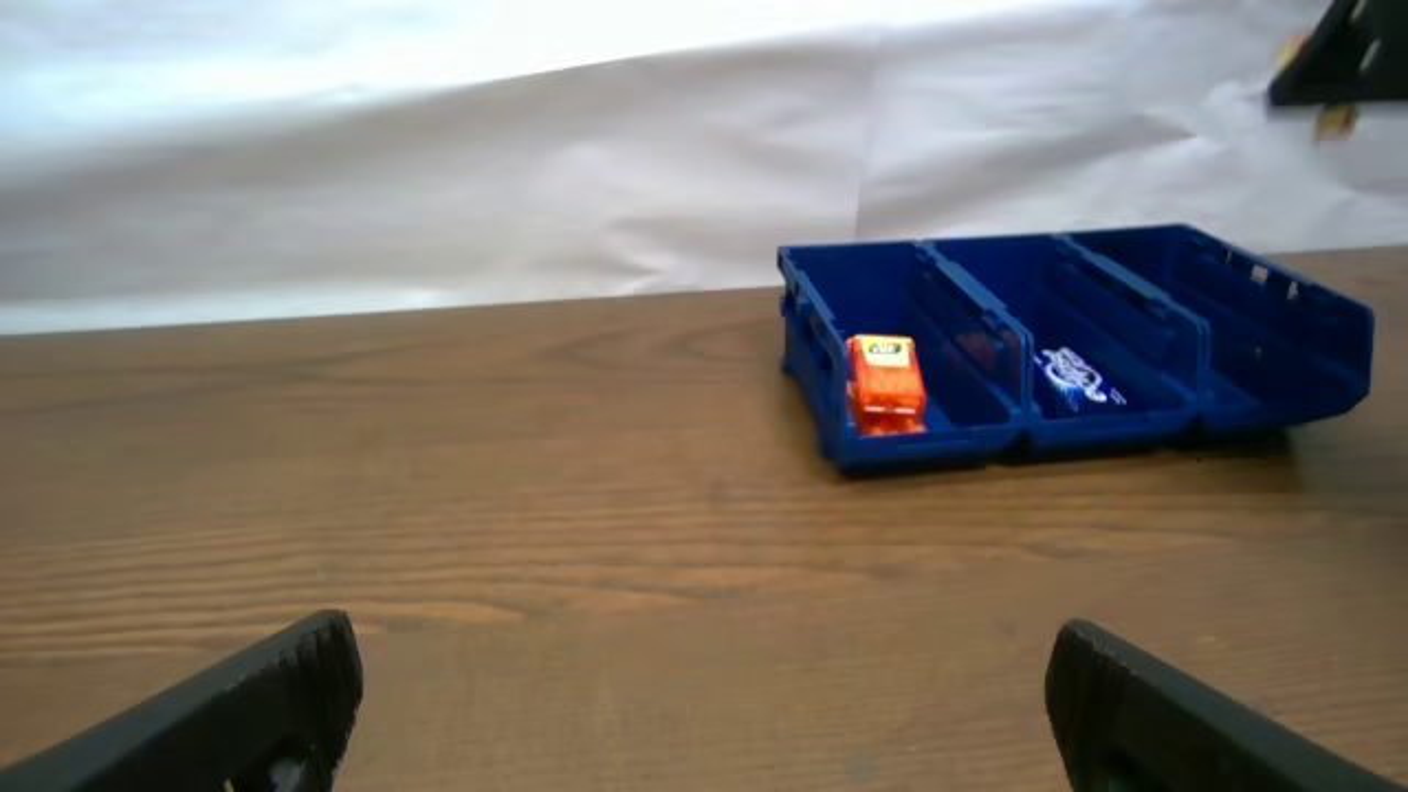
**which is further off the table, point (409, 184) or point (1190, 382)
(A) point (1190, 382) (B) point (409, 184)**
(B)

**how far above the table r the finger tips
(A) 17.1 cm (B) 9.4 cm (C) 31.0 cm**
(A)

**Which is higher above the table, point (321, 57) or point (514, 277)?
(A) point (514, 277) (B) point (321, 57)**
(B)

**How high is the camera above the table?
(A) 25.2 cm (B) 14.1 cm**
(A)

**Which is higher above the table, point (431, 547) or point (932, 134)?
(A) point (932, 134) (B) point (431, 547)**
(A)

